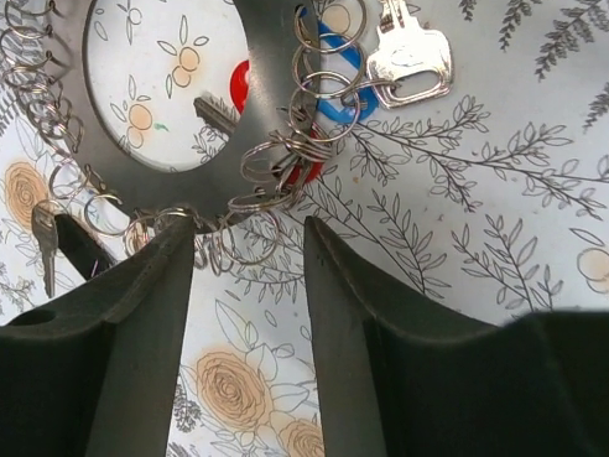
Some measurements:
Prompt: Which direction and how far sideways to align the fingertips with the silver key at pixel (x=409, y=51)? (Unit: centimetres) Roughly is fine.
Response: right: 5 cm

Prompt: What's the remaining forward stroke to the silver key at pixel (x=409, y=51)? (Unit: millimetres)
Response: 41 mm

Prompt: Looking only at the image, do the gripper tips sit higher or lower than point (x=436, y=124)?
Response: lower

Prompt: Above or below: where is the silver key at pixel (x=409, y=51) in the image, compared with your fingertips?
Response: above

